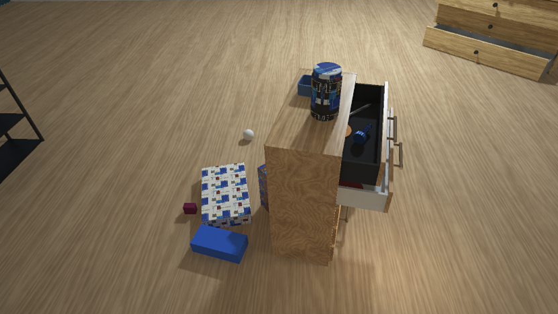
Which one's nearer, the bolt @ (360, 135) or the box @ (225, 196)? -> Looking at the bolt @ (360, 135) and the box @ (225, 196), what sits nearer the lens is the bolt.
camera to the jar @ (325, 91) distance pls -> The jar @ (325, 91) sits 89 cm from the camera.
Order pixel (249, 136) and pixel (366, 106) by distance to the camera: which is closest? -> Of pixel (249, 136) and pixel (366, 106), the one in front from the camera's view is pixel (366, 106).
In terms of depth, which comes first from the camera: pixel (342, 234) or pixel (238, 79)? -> Depth-wise, of pixel (342, 234) and pixel (238, 79), the nearer is pixel (342, 234).
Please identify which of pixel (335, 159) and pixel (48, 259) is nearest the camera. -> Weighing pixel (335, 159) against pixel (48, 259) for camera distance, the nearer is pixel (335, 159).
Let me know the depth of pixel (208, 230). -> Pixel (208, 230) lies at roughly 124 cm from the camera.
